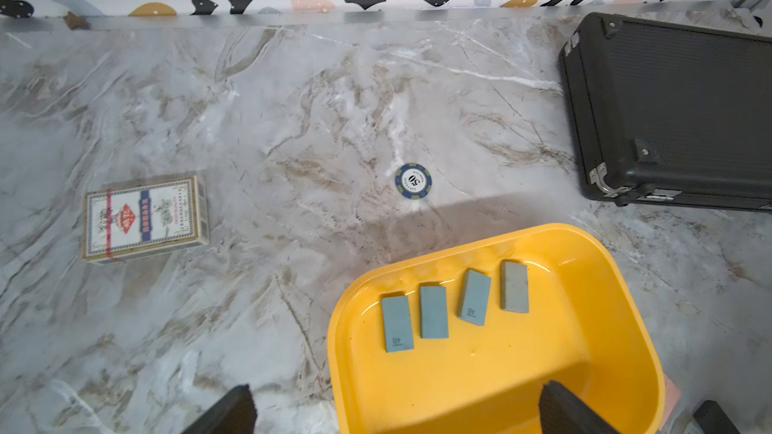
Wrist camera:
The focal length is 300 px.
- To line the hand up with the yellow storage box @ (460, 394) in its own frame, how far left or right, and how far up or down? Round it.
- You'd move 6 centimetres to the right and 15 centimetres down.
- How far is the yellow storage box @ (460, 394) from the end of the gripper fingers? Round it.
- 20 centimetres from the fingertips.
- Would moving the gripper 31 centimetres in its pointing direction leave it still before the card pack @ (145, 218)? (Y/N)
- N
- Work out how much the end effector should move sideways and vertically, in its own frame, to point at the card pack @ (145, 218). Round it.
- Aligning the claw with the card pack @ (145, 218) in the gripper's own frame takes 22 centimetres to the left and 2 centimetres down.
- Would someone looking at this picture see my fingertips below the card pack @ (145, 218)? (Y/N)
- Y.
